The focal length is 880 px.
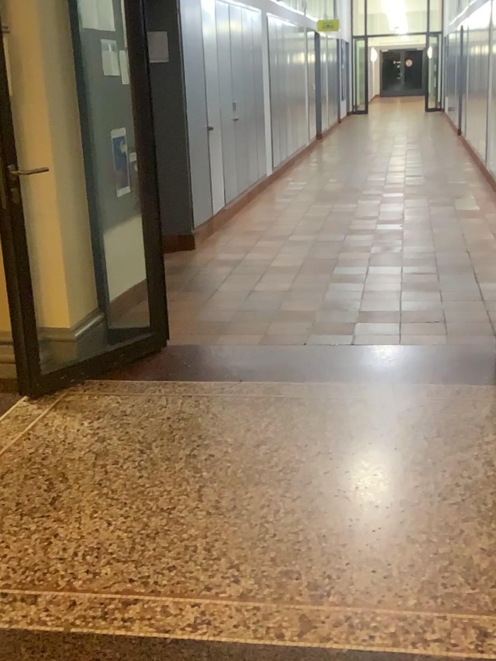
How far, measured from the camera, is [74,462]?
3.42m

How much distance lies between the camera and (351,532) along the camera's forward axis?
282 centimetres

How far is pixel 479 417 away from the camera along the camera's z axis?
3621 mm

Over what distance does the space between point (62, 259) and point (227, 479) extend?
176cm

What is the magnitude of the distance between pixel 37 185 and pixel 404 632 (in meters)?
2.80

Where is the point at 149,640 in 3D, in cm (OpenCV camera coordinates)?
(-26, 81, 235)

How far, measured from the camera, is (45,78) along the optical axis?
414 centimetres

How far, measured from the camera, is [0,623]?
2445 mm

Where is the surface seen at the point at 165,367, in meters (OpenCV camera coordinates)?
(-0.41, 0.18, 4.39)

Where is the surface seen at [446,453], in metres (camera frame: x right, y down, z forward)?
(0.75, 0.47, 3.31)

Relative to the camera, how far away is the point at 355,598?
2.47 metres

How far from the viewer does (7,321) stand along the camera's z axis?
13.9 feet

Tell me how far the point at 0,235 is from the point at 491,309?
267 centimetres

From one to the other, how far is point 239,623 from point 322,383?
1807 mm

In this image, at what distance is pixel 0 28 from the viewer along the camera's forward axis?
3850 millimetres

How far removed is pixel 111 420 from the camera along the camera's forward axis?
12.5ft
